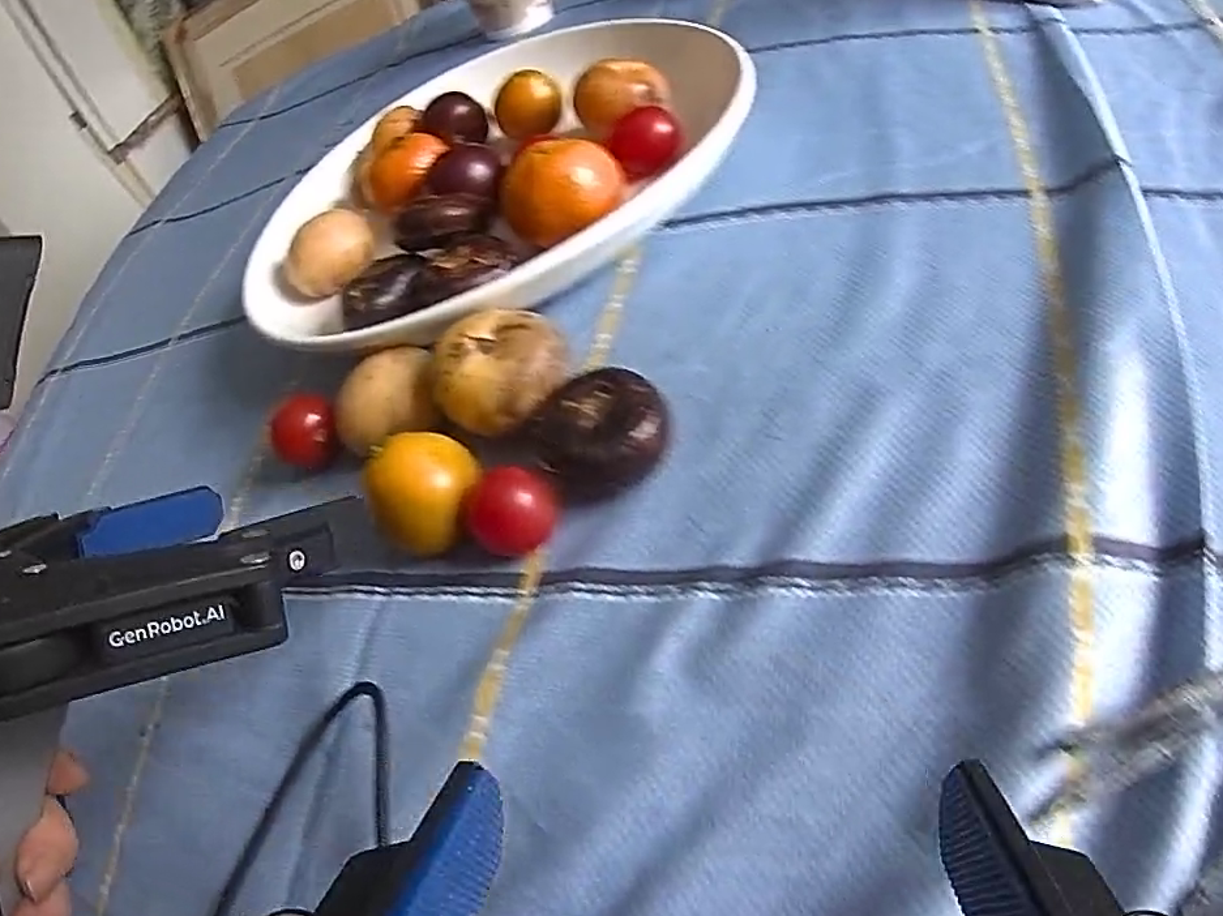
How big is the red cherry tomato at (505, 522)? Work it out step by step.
True span ≈ 2.6 cm
Endpoints: (491, 552), (531, 471)
Span in the image = √((531 - 491)² + (552 - 471)²) = 90 px
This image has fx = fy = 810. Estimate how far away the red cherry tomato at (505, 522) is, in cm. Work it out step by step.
Distance = focal length · true span / span in the image = 810 · 2.6 / 90 = 23.4 cm
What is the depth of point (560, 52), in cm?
37.7
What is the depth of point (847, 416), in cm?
23.4
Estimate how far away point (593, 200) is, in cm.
27.2
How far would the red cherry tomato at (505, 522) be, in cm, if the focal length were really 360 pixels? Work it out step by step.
Distance = focal length · true span / span in the image = 360 · 2.6 / 90 = 10.4 cm
